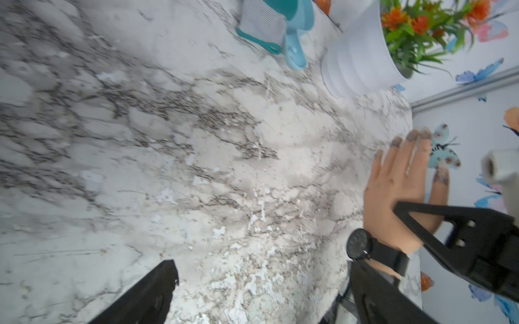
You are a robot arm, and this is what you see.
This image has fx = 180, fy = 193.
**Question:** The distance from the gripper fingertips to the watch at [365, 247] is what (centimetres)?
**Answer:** Around 18.8 centimetres to the watch at [365, 247].

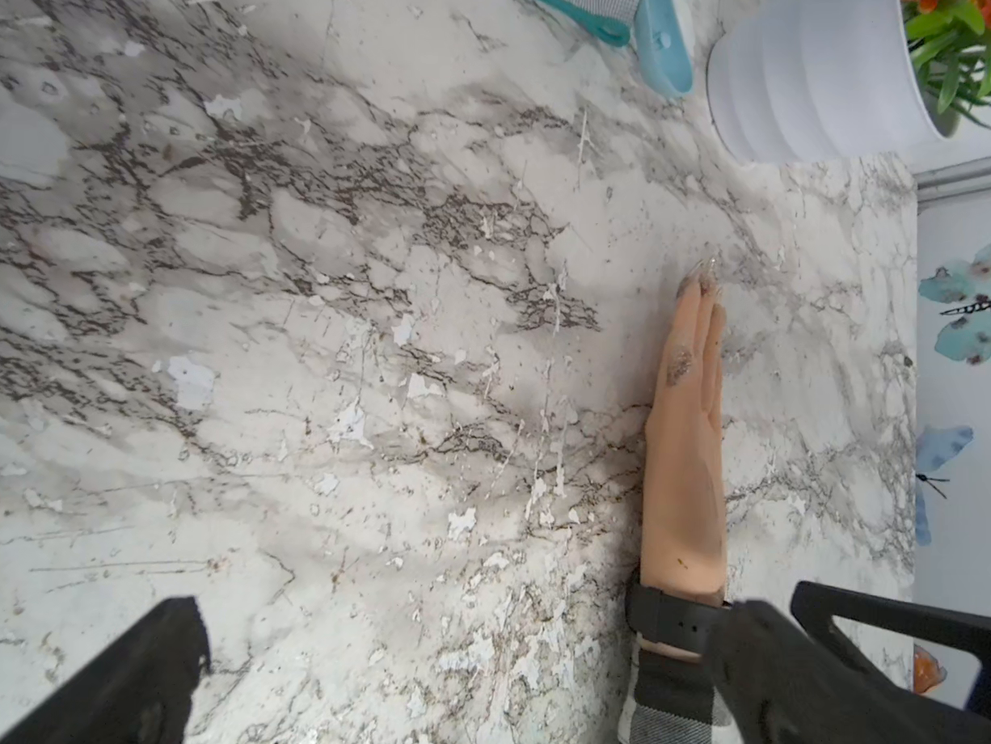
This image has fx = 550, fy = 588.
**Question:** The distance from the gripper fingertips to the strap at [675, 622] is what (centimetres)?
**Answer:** Around 21.7 centimetres to the strap at [675, 622].

